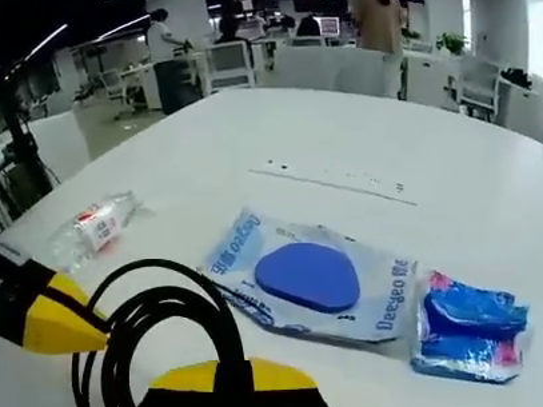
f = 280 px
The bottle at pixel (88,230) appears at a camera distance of 31.4 cm.
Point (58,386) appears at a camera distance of 17.5 cm.
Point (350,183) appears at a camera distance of 43.3 cm.
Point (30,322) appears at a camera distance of 8.7 cm.
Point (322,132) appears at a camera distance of 61.1 cm.
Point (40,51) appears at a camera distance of 321.6 cm.
